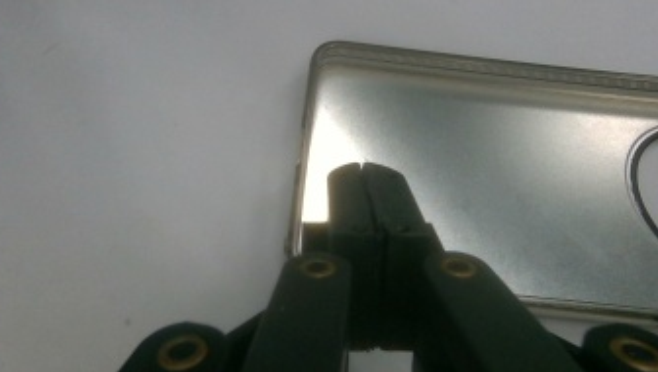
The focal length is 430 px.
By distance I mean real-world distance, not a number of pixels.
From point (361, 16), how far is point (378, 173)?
0.09 metres

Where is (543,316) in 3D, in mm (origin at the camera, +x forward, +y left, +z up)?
(112, -56, -34)

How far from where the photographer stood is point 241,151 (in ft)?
0.42

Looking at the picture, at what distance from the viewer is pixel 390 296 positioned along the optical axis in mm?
74

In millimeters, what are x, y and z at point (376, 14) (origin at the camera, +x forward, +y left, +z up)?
(157, -18, 64)

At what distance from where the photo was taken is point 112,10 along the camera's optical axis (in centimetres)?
14.6

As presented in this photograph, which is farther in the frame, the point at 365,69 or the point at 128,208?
the point at 365,69

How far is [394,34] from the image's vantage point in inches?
6.04

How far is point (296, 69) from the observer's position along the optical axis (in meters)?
0.14

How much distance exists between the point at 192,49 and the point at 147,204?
0.06m

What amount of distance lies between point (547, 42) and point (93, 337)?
0.17 m

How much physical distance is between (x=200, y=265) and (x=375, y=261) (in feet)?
0.18

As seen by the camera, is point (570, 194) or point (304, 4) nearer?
point (570, 194)

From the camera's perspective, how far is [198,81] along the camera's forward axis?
0.14 metres

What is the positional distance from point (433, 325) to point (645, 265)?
9.3cm

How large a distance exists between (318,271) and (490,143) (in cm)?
8.9

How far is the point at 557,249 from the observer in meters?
0.12

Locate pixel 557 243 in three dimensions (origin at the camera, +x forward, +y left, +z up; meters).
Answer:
(0.122, -0.065, -0.016)

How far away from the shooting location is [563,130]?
14.0 centimetres

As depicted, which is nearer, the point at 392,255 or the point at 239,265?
the point at 392,255

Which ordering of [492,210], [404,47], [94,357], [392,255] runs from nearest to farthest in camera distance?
[392,255] < [94,357] < [492,210] < [404,47]

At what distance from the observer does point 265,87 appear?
0.452 feet

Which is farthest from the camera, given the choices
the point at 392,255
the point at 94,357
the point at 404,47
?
the point at 404,47
